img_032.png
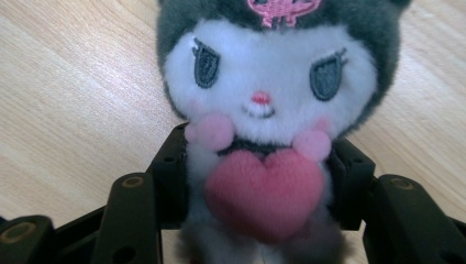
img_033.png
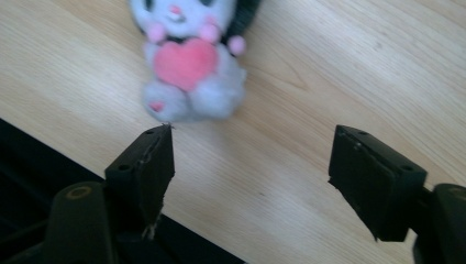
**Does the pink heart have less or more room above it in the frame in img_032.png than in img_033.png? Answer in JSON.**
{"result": "more"}

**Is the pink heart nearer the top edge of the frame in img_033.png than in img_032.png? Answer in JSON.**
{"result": "yes"}

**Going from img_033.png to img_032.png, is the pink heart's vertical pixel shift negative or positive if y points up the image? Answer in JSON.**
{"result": "negative"}

